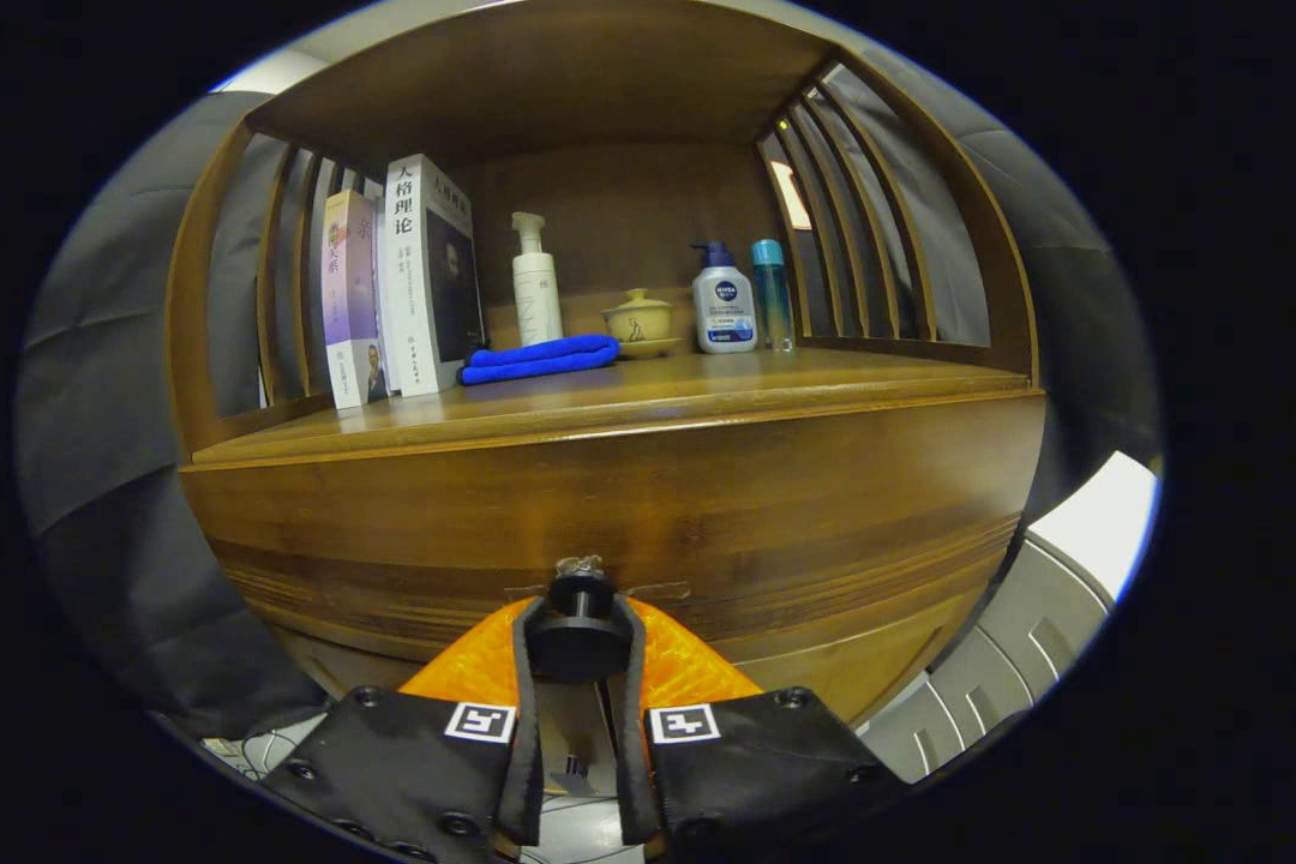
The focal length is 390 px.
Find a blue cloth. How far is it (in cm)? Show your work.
Position in the image: (577, 352)
Edges: (460, 371), (620, 346)
Apparent span = sqrt((620 - 460)^2 + (371 - 346)^2) = 162 px
True span: about 13.8 cm
Distance = focal length * true span / apparent span = 390 * 13.8 / 162 = 33.2 cm
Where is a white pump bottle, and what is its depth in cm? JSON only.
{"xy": [535, 283], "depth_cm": 35.2}
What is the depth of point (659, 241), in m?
0.421
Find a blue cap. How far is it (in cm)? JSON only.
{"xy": [765, 250], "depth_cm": 33.2}
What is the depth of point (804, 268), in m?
0.379
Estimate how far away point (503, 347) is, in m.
0.463
